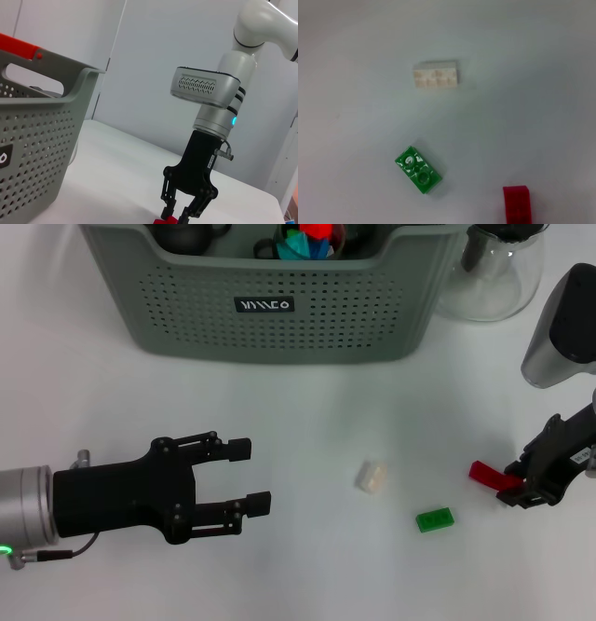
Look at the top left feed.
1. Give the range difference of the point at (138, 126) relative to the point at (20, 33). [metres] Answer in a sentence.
The extra depth of the point at (138, 126) over the point at (20, 33) is 0.348 m.
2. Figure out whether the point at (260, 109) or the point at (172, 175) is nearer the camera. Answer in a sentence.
Of the point at (172, 175) and the point at (260, 109), the lower depth value goes to the point at (172, 175).
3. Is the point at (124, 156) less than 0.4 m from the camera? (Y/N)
N
